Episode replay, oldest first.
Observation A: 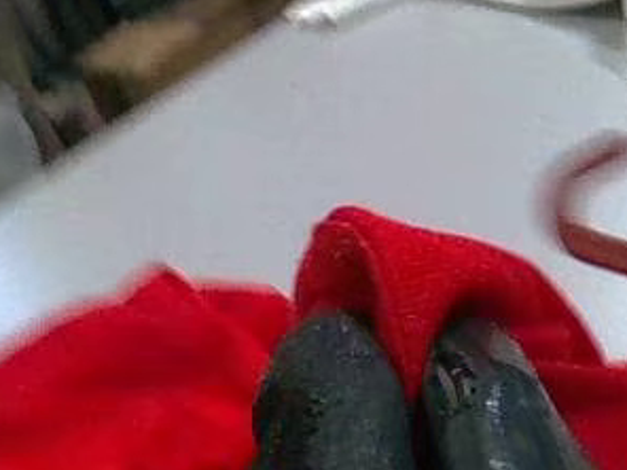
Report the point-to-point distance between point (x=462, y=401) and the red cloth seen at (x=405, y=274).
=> 17 millimeters
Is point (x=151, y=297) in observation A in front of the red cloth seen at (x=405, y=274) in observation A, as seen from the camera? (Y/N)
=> N
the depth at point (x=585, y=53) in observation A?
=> 525 millimeters
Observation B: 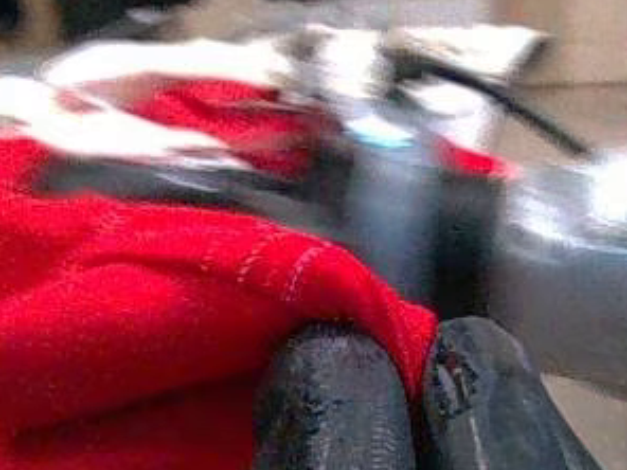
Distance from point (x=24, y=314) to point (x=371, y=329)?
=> 43 millimeters
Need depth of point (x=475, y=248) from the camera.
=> 217 millimeters
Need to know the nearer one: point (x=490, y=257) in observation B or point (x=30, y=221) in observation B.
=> point (x=30, y=221) in observation B
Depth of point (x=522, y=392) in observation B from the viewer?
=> 74 millimeters
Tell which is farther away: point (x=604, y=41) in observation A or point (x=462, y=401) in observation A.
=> point (x=604, y=41) in observation A
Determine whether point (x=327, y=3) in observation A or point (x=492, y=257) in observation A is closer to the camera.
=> point (x=492, y=257) in observation A
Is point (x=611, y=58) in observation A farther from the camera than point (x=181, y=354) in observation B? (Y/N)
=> Y
